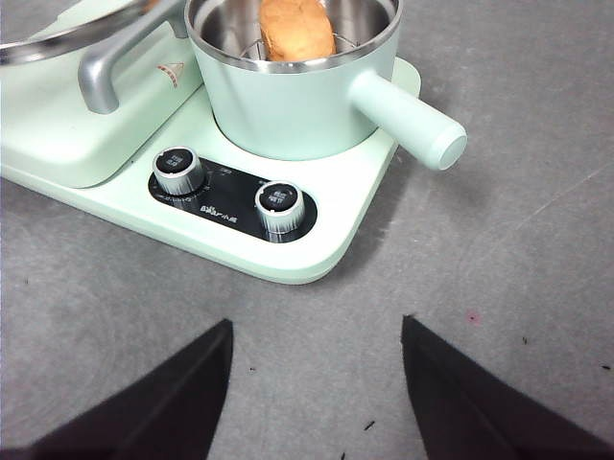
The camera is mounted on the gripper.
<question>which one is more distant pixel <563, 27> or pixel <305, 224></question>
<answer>pixel <563, 27></answer>
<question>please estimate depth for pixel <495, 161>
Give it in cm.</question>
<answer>40.7</answer>
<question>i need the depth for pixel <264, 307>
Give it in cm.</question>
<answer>32.7</answer>
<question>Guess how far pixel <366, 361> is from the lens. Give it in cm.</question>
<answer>29.9</answer>
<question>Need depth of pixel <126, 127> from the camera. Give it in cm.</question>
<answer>33.1</answer>
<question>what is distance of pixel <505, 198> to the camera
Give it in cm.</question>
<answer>38.0</answer>
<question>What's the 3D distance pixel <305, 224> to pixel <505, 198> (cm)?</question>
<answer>19.1</answer>
